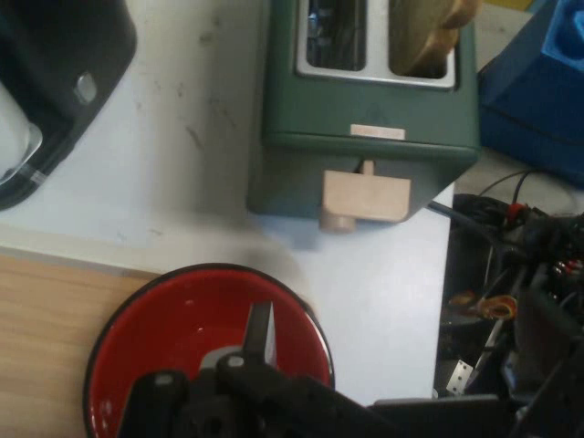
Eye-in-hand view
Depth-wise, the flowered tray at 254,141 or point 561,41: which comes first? No flowered tray in view.
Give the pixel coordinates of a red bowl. 183,315
